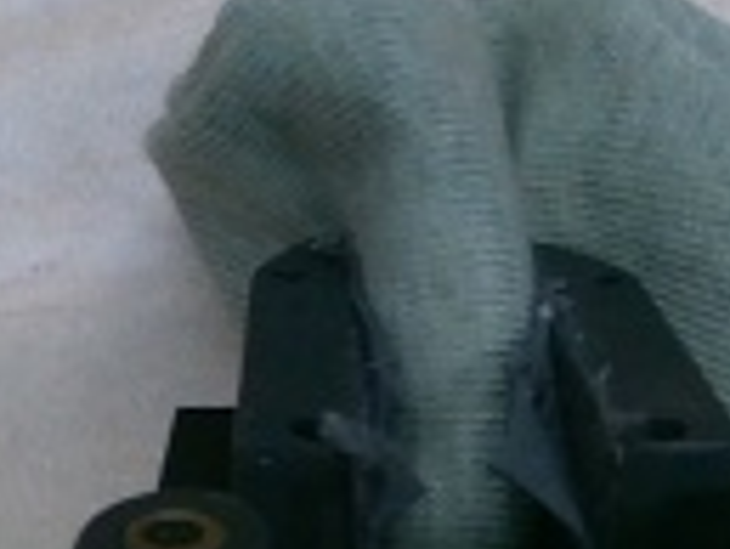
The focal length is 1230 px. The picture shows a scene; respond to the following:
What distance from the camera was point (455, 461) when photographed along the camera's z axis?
9.0 cm

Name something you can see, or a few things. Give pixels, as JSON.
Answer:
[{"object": "grey-green rolled sock", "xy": [721, 263]}]

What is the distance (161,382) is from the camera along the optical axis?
12.2 cm

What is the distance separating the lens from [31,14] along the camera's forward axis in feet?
0.428

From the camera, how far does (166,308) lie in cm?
12.3

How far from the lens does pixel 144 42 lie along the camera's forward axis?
130mm

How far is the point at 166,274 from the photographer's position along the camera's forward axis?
0.123m
